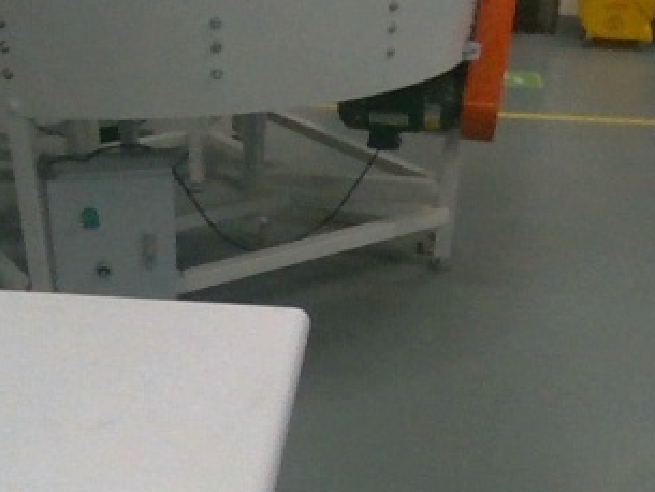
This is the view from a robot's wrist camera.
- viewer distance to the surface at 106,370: 60 centimeters
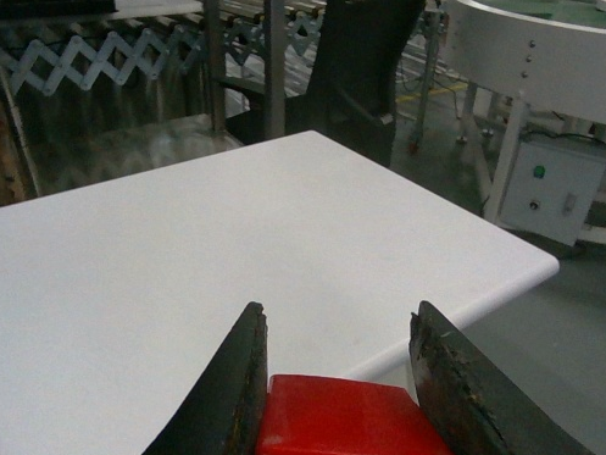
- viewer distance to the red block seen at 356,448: 7 centimeters
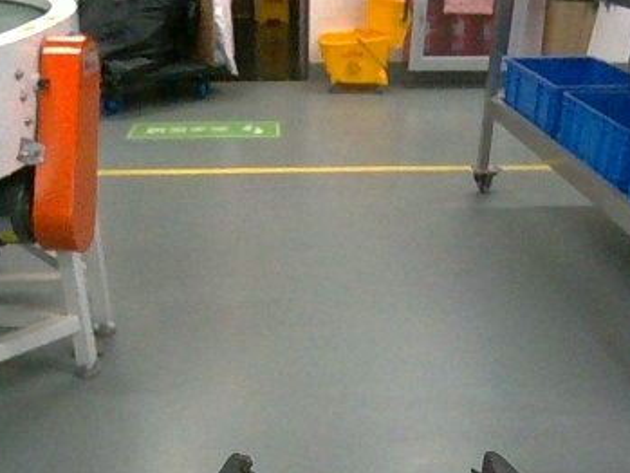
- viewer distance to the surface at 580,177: 216 centimeters
